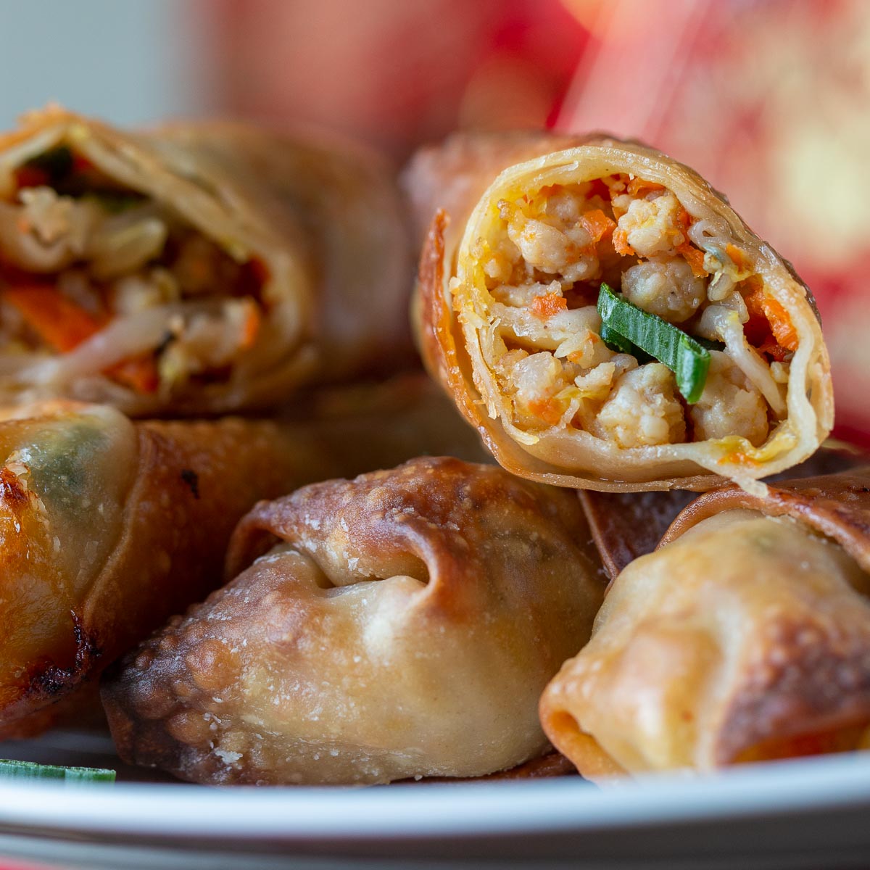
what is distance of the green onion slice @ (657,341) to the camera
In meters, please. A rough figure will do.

0.15m.

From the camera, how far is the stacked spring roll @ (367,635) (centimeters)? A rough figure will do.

15cm.

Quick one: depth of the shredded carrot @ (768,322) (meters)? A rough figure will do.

0.15m.

